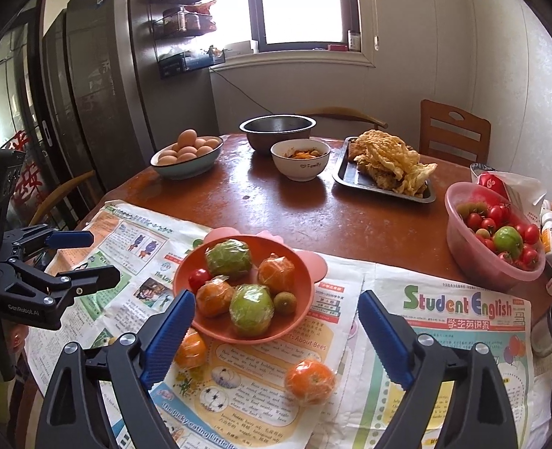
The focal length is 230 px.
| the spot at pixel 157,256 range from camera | 0.300 m. |
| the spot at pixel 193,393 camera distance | 0.158 m. |
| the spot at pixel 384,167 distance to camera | 0.389 m. |
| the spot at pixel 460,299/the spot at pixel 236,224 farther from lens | The spot at pixel 236,224. |
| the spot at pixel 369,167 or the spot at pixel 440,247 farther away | The spot at pixel 369,167. |
